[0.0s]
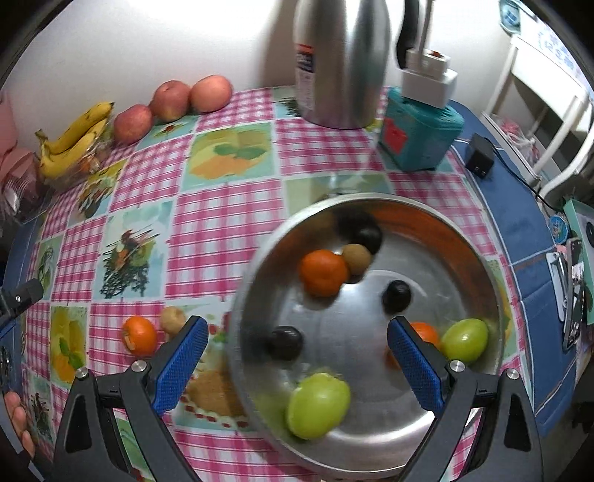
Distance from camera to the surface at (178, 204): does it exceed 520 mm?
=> No.
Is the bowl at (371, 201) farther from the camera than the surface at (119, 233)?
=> No.
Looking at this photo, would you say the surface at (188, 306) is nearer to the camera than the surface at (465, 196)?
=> Yes.
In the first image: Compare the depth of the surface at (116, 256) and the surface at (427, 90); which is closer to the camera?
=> surface at (427, 90)
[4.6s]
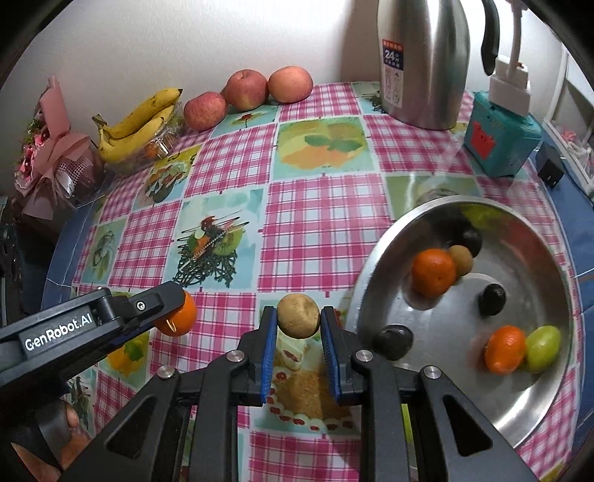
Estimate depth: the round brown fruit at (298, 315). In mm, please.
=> 120
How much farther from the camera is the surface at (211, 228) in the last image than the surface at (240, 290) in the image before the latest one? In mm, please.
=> 82
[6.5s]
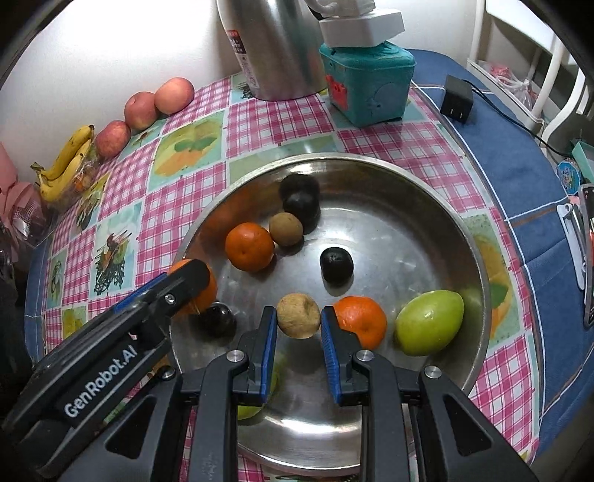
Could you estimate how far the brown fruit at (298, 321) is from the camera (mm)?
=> 118
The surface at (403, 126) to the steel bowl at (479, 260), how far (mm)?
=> 172
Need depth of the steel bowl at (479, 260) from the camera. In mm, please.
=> 118
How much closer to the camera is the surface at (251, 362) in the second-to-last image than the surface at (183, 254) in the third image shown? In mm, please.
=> 87
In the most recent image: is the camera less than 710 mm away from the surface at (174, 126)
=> Yes.
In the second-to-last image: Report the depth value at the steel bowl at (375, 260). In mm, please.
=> 153
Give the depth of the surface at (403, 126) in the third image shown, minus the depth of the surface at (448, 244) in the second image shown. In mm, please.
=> 35
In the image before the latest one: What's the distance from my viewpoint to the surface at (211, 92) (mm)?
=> 304
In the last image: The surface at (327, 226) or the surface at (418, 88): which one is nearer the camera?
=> surface at (327, 226)
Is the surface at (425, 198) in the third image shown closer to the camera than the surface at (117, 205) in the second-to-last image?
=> Yes.
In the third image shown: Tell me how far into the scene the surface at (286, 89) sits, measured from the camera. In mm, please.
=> 237
